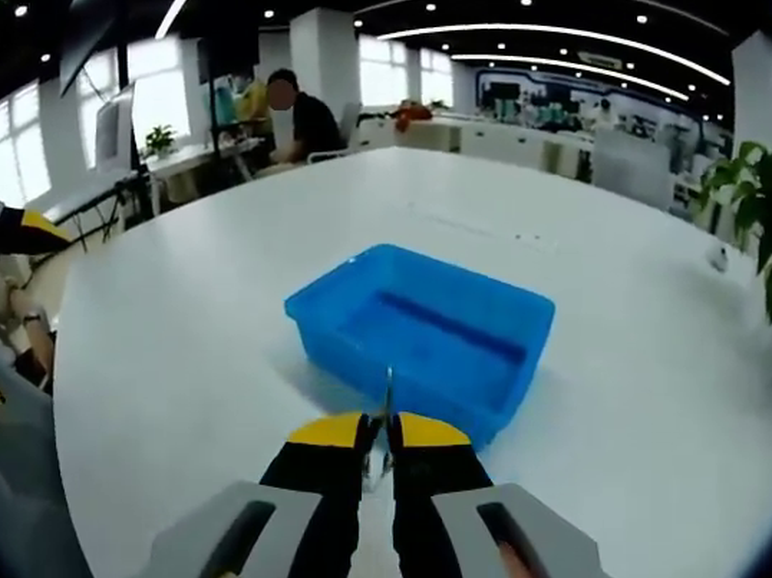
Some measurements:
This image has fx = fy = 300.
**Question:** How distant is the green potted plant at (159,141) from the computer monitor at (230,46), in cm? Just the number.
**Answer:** 156

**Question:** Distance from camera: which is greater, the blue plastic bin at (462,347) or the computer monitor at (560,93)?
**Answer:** computer monitor

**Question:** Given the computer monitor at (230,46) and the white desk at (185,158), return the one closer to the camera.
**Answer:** computer monitor

